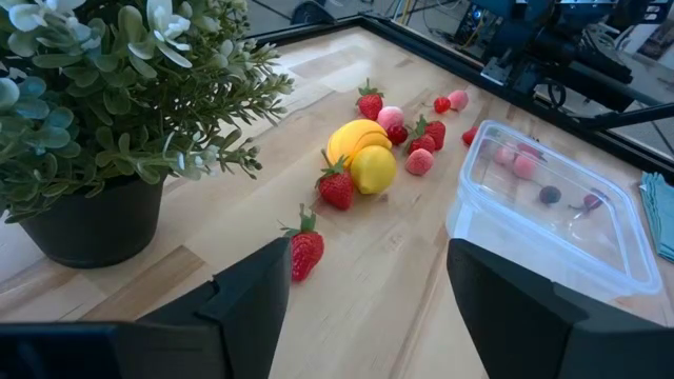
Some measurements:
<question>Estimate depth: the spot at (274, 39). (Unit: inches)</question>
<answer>21.4</answer>
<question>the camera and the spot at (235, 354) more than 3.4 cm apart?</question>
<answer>Yes</answer>
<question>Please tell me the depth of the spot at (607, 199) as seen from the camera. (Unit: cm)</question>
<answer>38.0</answer>
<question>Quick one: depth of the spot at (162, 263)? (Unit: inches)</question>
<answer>8.2</answer>
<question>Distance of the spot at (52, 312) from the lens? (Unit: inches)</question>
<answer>7.0</answer>
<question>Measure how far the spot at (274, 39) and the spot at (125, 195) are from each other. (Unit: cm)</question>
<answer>43.3</answer>
